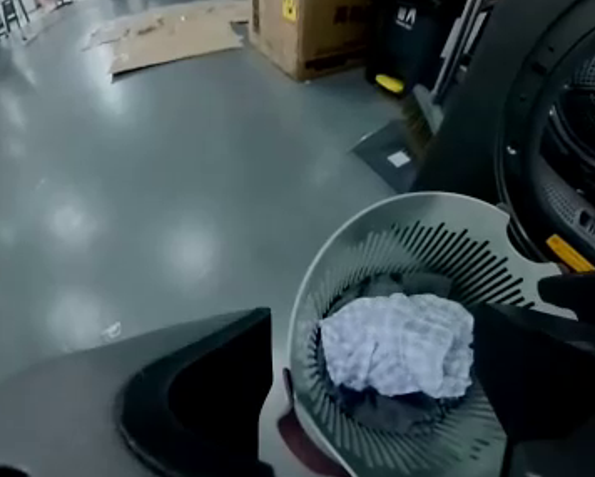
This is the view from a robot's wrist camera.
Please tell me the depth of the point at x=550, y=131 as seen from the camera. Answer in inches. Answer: 16.3 in
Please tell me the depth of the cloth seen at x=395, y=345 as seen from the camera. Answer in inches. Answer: 12.3 in
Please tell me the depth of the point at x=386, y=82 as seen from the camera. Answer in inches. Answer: 33.4 in
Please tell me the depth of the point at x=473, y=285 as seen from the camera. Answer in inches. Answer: 15.1 in
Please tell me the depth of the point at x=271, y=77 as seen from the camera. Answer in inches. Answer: 36.3 in
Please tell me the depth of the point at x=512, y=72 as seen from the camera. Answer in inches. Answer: 7.2 in
